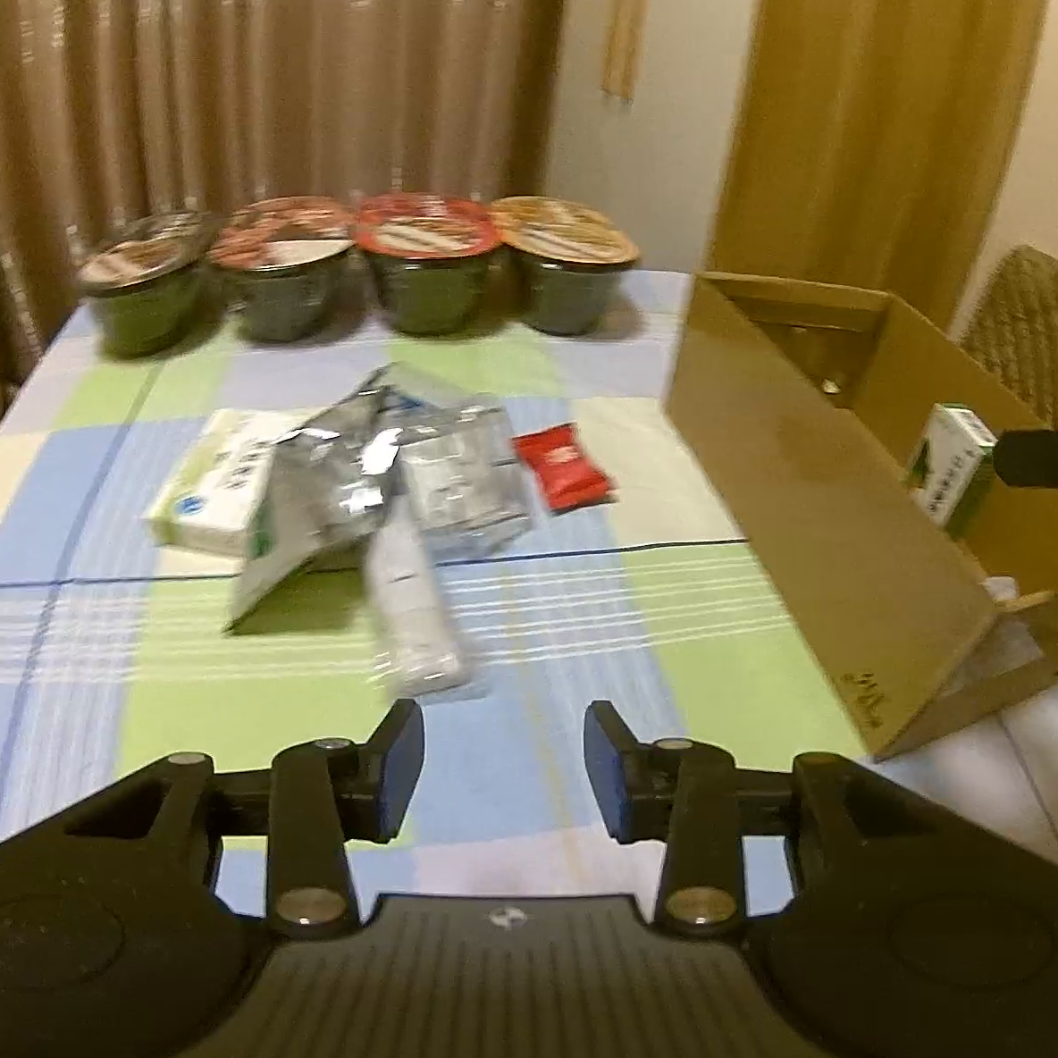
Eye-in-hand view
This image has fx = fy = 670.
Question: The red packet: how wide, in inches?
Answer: 1.5 inches

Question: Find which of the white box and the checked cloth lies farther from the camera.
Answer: the white box

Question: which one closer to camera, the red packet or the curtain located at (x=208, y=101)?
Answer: the red packet

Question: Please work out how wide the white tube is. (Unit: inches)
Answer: 1.6 inches

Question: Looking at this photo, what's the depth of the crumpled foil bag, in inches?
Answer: 14.5 inches

